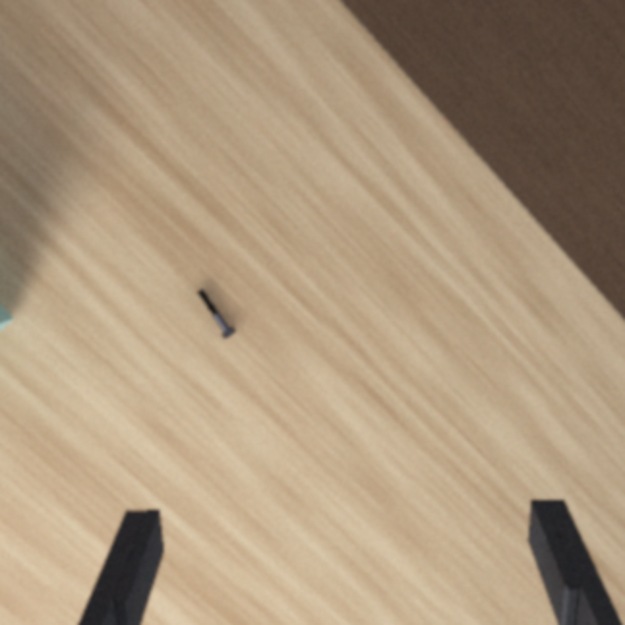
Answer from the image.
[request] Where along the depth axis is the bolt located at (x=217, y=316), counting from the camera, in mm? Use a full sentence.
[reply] The bolt located at (x=217, y=316) has a depth from the camera of 356 mm.
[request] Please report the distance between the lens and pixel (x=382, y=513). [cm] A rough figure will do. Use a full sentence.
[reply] The distance between the lens and pixel (x=382, y=513) is 38 cm.
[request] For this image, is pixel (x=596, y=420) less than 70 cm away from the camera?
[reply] Yes.
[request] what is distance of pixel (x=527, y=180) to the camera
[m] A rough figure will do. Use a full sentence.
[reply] Relative to the camera, pixel (x=527, y=180) sits at a depth of 1.19 m.
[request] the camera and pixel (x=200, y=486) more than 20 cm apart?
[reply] Yes.
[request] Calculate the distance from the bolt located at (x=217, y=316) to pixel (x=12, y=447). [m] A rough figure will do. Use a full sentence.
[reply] distance from the bolt located at (x=217, y=316) to pixel (x=12, y=447) is roughly 0.11 m
